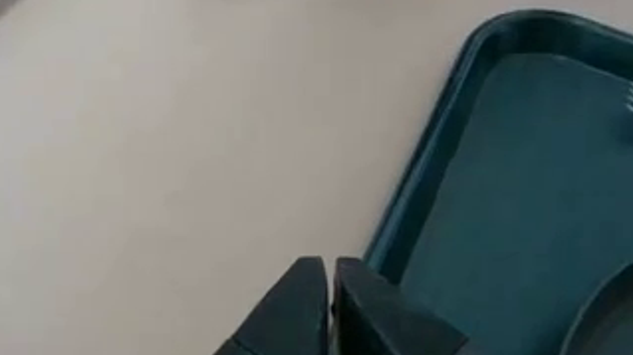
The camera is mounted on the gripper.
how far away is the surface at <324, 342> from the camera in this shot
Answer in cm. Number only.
7.5

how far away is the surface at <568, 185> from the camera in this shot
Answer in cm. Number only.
38.0

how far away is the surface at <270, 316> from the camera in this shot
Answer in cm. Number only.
8.1

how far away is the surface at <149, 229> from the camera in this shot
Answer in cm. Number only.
33.9

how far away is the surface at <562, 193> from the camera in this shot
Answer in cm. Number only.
37.7

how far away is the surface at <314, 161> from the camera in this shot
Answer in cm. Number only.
37.5

